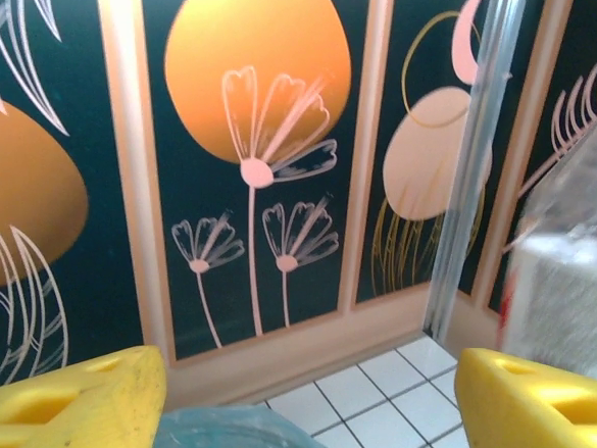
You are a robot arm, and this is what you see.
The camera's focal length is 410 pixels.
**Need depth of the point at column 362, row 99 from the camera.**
~62.1cm

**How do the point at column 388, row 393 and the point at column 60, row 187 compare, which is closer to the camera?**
the point at column 60, row 187

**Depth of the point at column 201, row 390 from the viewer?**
~69.1cm

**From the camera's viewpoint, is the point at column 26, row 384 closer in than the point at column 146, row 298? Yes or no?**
yes

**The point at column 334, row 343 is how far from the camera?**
~81.7cm

